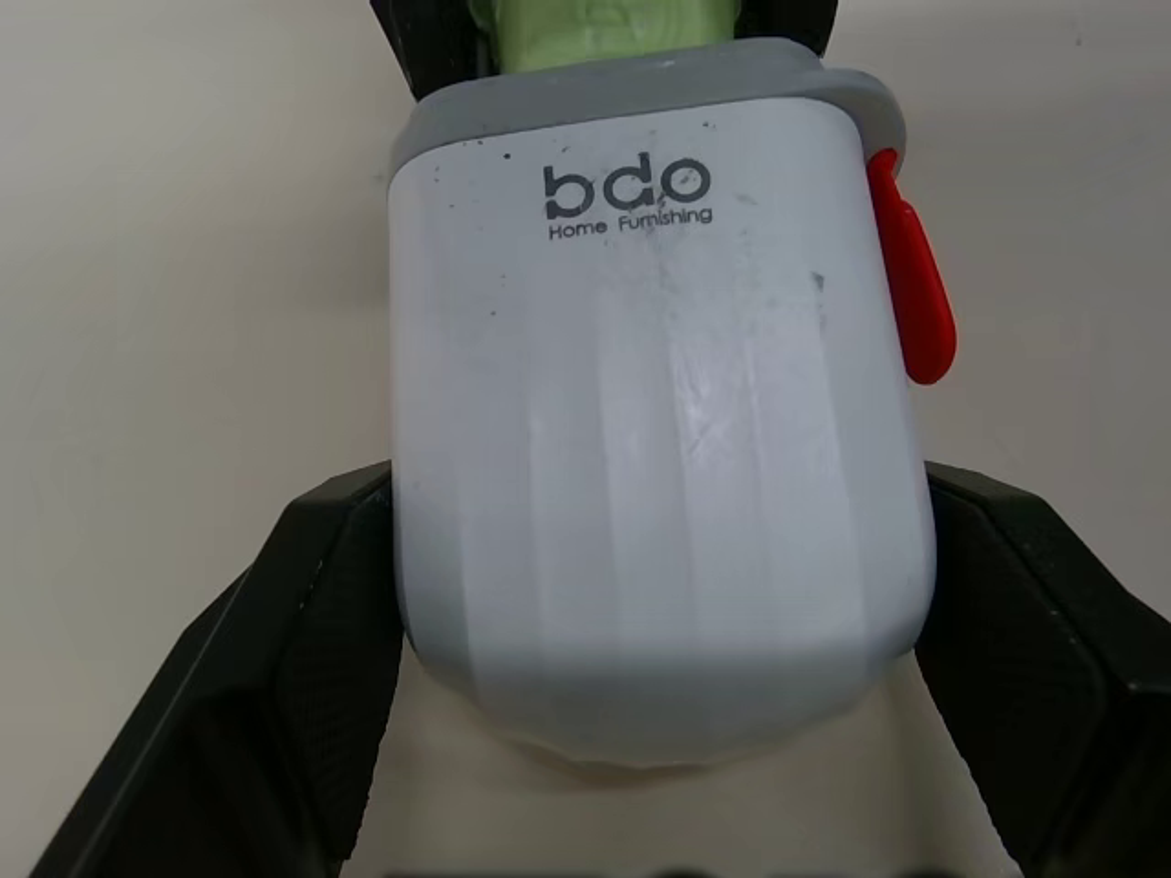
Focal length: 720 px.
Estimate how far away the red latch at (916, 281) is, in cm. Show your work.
Physical span ~ 3.2 cm
Opposite edges: (890, 150), (937, 382)
Span in the image = sqrt((937 - 890)**2 + (382 - 150)**2) = 237 px
Depth = focal length * physical span / span in the image = 720 * 3.2 / 237 = 9.7 cm
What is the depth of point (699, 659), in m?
0.069
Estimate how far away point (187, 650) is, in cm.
6.1
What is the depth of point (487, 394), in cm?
7.7
